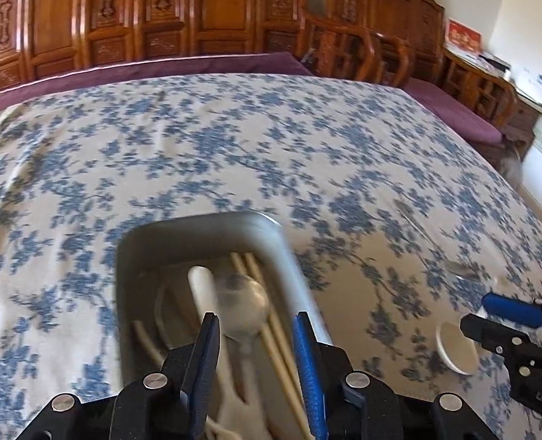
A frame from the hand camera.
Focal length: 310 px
point <129, 34> or point <304, 202> in front: Point <304, 202>
point <82, 90> depth from viewpoint: 525 mm
closer one (point <118, 98>, point <342, 183>): Point <342, 183>
